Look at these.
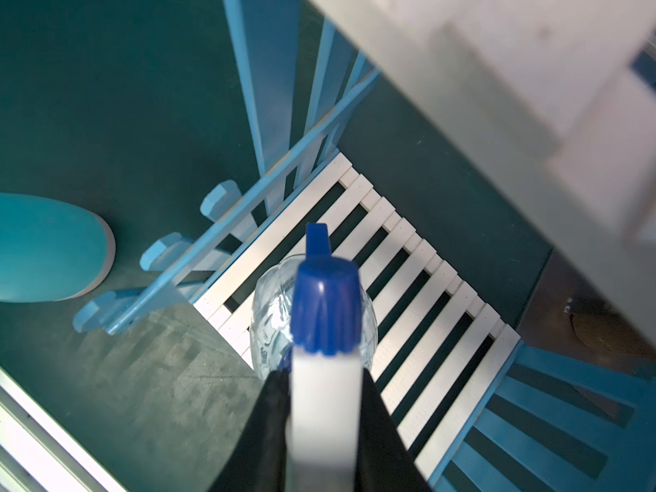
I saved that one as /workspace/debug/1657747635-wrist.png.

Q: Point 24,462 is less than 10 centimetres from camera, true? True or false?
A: false
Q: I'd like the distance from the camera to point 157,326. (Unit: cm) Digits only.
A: 26.5
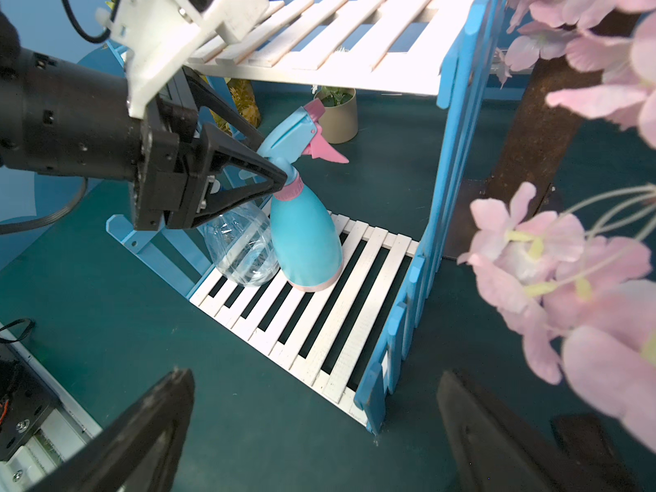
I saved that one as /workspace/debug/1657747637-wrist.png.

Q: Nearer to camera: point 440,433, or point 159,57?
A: point 159,57
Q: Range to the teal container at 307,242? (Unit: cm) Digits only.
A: 30.7
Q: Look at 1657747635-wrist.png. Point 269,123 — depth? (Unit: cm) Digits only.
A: 12.5
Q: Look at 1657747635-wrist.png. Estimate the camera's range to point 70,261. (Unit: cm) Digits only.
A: 21.0
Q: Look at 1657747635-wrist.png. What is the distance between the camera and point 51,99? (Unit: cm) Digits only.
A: 26.9
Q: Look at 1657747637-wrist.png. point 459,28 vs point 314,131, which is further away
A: point 314,131
